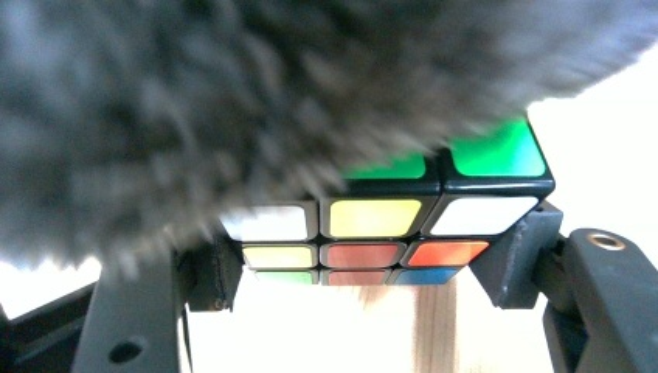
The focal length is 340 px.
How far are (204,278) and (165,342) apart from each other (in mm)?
27

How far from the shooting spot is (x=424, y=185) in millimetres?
63

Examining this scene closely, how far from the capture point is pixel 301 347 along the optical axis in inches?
4.63

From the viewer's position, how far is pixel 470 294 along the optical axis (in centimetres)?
11.4

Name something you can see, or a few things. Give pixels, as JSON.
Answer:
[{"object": "grey fuzzy cloth", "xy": [193, 117]}]

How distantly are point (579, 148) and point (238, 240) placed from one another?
12.6cm

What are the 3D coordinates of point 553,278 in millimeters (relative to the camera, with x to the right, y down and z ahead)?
(46, 19, 69)

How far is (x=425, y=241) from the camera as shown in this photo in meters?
0.08

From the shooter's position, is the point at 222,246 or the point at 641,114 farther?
the point at 641,114

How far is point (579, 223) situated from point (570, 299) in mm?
55

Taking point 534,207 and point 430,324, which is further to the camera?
point 430,324

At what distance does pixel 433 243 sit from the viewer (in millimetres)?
78

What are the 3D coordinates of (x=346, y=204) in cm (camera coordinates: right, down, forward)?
(0.3, 0.3, 6.5)

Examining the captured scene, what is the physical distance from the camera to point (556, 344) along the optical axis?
2.57 inches

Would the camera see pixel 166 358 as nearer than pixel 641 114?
Yes

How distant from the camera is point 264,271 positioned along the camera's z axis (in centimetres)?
9.0

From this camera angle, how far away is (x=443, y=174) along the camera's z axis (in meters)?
0.06

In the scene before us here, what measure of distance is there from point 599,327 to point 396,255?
40 mm
